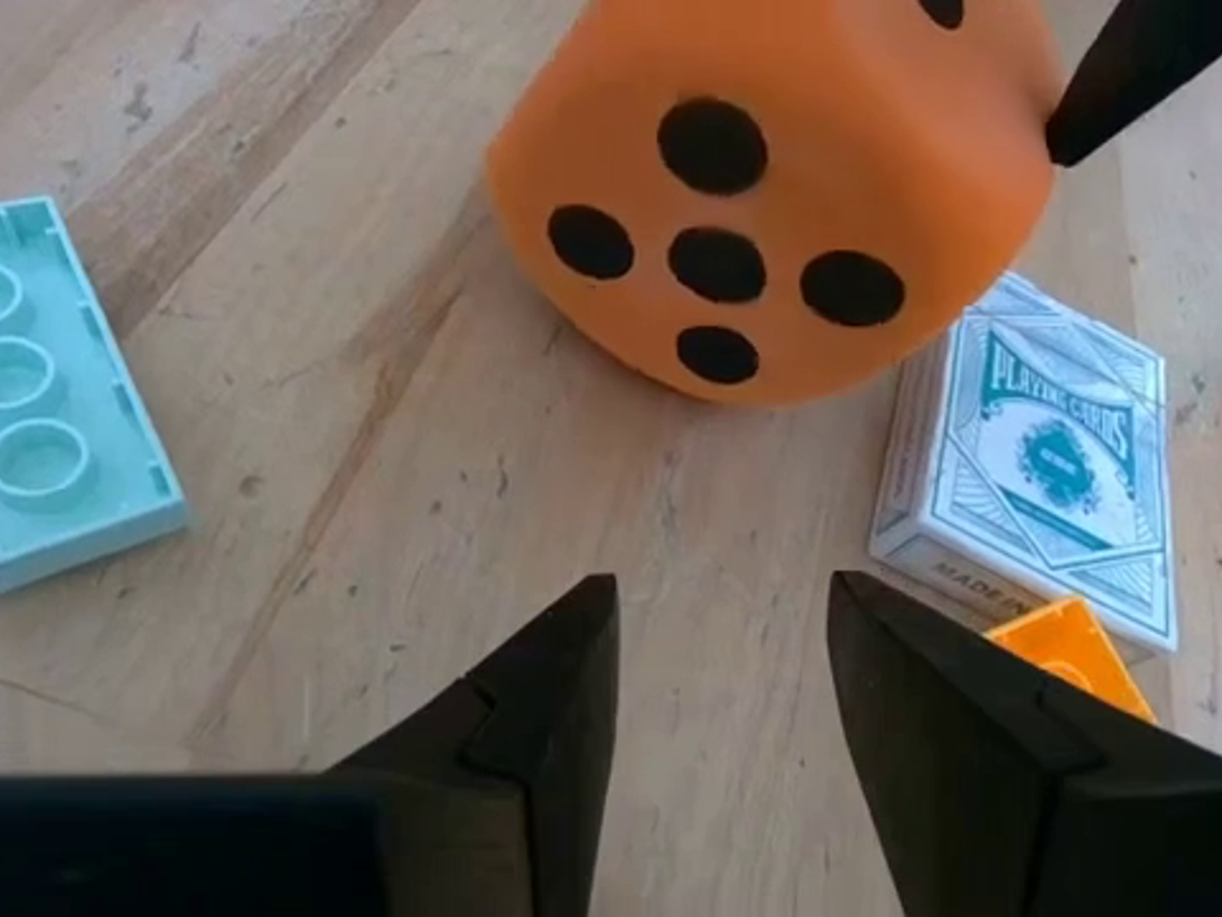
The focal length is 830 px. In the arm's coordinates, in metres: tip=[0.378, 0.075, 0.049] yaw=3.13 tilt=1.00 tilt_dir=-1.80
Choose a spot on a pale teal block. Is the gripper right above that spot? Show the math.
Pale teal block: pixel (21, 444)
Going straight down, the gripper lands at: (617, 709)
Error right in the picture ≈ -0.098 m
Error up in the picture ≈ 0.025 m
Picture right, in the arm's axes = (cos(yaw), sin(yaw)) = (cos(3.13), sin(3.13)) = (-1.000, 0.012)
Picture up, in the arm's axes = (-sin(yaw), cos(yaw)) = (-0.012, -1.000)
Move = error right × picture right + error up × picture up = -0.098 × (-1.000, 0.012) + 0.025 × (-0.012, -1.000) = (0.098, -0.026) m
Target = tip + move = (0.378, 0.075) + (0.098, -0.026) = (0.476, 0.049) m
Length of the move = √(0.098² + (-0.026)²) = 0.101 m
Lined up (within 0.02 m)? 0.101 ≥ 0.02, so no
